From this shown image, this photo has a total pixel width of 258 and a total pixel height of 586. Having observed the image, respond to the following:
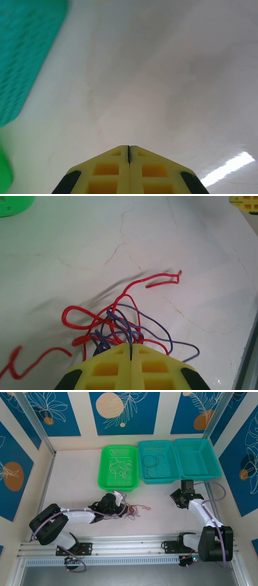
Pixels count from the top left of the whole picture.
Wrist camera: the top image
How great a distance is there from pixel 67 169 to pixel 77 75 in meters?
0.128

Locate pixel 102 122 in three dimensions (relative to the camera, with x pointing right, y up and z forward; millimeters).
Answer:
(-28, -27, 173)

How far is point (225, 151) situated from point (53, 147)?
0.204m

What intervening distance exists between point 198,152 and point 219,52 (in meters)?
0.082

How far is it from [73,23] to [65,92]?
77 millimetres

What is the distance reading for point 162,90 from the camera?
13.9 cm

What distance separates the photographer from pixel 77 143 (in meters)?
0.194

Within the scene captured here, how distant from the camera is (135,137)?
0.158 m

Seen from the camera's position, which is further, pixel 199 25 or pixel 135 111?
pixel 135 111

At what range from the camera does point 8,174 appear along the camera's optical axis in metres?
0.260

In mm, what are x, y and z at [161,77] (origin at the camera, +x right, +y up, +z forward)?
(29, 17, 138)

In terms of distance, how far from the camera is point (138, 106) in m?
0.151

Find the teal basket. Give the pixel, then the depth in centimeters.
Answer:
[23,48], 14.4 centimeters

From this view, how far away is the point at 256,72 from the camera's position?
10.9 centimetres

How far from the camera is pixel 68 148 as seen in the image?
0.202 m

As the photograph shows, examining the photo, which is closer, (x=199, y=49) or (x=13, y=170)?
(x=199, y=49)

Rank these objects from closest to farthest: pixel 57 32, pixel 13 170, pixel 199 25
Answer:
pixel 199 25 → pixel 57 32 → pixel 13 170

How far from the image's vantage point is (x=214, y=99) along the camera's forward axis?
123mm
